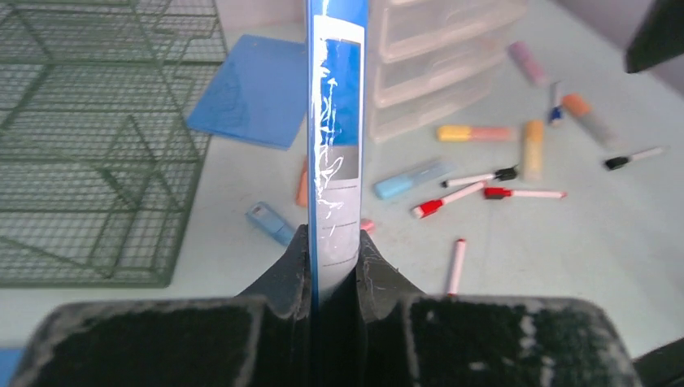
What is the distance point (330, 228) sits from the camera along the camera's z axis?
0.316 feet

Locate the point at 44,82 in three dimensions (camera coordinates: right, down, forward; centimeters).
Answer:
(-48.4, -18.0, 56.5)

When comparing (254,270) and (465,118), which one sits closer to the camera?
(254,270)

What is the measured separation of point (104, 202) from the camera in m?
0.43

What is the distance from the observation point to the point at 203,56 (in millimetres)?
603

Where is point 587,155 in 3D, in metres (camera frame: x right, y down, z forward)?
(0.354, -0.054, 0.498)

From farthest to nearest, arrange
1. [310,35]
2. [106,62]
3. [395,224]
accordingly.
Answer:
1. [106,62]
2. [395,224]
3. [310,35]

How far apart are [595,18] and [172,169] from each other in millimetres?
882

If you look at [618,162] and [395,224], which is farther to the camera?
[618,162]

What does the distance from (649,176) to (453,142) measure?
0.27m

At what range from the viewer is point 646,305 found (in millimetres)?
374

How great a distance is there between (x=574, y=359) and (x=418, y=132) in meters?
0.51

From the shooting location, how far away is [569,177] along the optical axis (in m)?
0.47

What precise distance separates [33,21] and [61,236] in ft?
1.25

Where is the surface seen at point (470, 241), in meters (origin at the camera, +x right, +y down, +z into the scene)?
(0.153, 0.057, 0.414)

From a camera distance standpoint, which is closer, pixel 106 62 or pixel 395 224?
pixel 395 224

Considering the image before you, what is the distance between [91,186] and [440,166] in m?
0.46

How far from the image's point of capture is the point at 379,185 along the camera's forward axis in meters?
0.44

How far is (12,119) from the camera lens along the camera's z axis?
51.5 cm

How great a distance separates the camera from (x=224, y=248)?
40.3cm

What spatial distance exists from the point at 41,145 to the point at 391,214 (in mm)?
491

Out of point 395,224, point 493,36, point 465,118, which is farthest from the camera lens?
point 465,118

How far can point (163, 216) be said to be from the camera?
1.387ft
